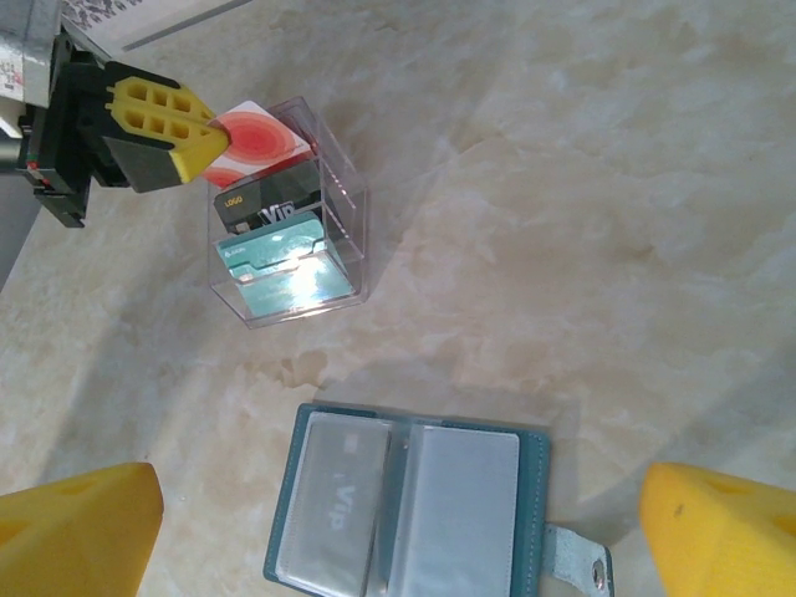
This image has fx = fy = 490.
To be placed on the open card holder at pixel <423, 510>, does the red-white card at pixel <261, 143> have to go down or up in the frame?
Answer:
Down
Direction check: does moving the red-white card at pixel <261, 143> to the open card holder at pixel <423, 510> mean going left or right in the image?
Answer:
Right
